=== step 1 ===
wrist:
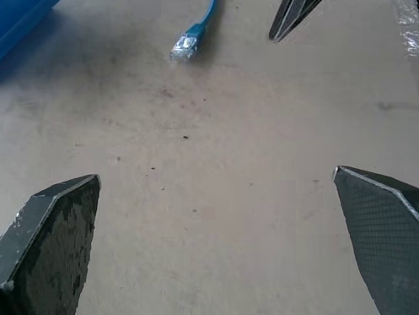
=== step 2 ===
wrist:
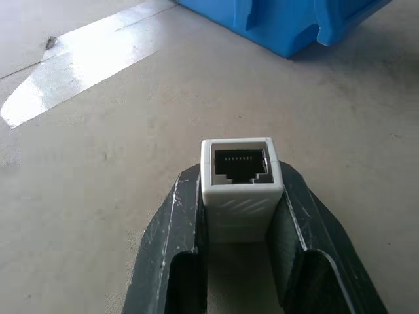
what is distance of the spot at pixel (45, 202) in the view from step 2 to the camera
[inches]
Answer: 4 inches
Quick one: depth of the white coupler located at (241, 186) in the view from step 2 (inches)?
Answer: 3 inches
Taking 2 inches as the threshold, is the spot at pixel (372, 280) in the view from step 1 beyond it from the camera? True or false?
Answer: true
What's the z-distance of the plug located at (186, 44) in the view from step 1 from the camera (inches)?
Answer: 9 inches
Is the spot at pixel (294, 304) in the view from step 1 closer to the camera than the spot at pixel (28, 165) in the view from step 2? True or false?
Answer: false
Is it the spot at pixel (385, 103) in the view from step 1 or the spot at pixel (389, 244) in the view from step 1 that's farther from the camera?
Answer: the spot at pixel (385, 103) in the view from step 1
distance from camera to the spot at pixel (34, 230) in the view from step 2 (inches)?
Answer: 4 inches
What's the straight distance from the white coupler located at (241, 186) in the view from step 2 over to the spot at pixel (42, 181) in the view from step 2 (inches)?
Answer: 3 inches
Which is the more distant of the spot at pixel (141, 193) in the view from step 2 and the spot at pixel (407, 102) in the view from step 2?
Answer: the spot at pixel (407, 102) in the view from step 2
